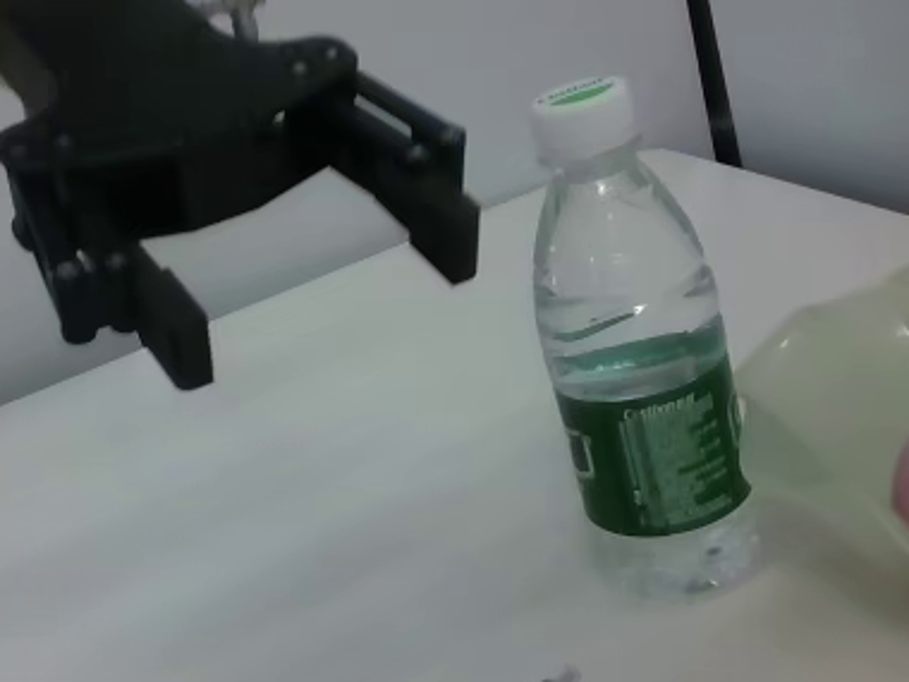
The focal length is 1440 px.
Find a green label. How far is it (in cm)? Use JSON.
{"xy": [659, 458], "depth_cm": 47.5}
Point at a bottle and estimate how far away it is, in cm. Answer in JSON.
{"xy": [627, 297], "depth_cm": 46.3}
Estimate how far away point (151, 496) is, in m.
0.695
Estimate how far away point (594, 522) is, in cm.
50.7
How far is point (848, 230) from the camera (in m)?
0.742
